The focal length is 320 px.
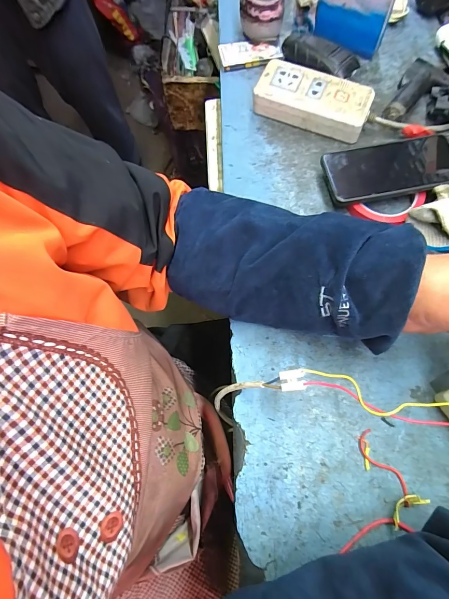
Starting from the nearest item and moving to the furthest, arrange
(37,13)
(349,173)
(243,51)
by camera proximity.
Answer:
(349,173), (243,51), (37,13)

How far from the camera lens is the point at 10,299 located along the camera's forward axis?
0.171 meters

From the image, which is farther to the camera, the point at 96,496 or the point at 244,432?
the point at 244,432

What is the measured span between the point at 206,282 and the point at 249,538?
0.233 meters

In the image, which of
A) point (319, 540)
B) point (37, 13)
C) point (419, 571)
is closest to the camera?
point (419, 571)

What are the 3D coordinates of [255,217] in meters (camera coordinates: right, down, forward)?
(0.030, -0.071, 0.294)

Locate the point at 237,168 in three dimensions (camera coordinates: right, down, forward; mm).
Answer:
(20, -166, 436)

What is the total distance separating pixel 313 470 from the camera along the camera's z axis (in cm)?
27.7

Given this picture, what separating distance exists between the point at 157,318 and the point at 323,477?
0.440 metres

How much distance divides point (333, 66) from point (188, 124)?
34.2cm

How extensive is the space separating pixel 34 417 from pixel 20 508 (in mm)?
43

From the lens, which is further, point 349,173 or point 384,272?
point 349,173

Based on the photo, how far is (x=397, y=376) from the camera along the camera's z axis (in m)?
0.307

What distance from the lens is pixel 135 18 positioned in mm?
1738

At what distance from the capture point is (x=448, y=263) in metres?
0.224

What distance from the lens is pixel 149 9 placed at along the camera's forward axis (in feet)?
5.482

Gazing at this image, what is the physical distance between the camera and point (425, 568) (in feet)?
0.539

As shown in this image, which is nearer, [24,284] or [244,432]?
[24,284]

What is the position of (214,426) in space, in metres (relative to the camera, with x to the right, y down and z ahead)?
(-0.013, 0.189, 0.453)

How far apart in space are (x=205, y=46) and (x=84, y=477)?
736 millimetres

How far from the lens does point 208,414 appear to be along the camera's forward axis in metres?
0.456

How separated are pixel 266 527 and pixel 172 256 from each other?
0.262 metres

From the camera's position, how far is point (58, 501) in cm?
17.2
